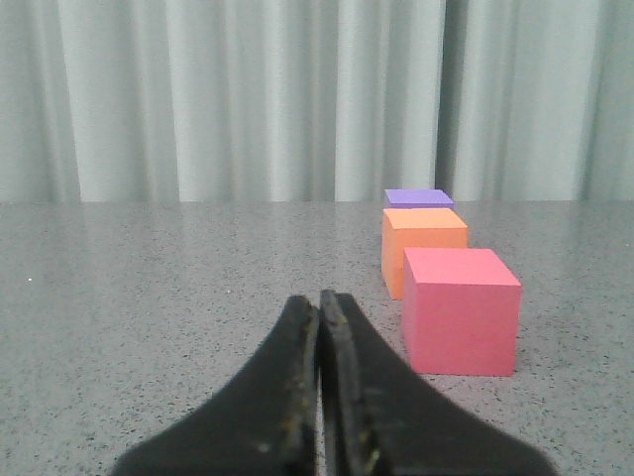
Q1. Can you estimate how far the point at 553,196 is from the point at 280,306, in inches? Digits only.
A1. 20

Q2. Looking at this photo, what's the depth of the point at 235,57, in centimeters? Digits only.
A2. 69

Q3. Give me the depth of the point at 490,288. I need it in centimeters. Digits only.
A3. 28

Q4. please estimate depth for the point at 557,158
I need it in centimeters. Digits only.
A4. 71

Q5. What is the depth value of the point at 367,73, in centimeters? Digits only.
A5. 68

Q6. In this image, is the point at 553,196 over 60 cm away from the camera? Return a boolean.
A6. True

